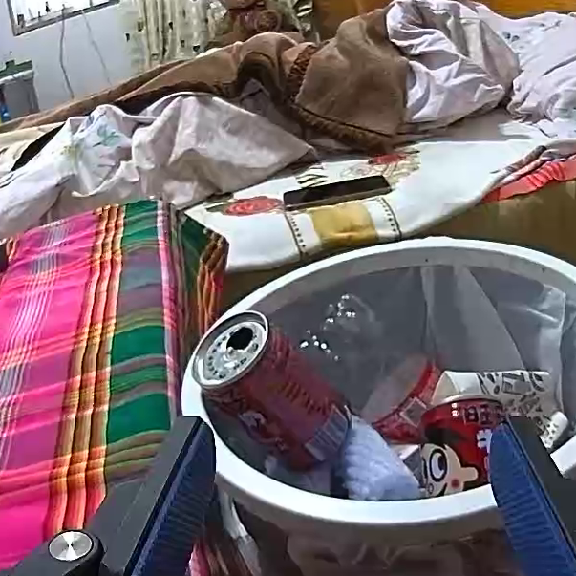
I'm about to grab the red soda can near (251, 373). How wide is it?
4.5 cm
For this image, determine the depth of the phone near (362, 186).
86.9 cm
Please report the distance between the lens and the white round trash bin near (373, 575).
21.5 cm
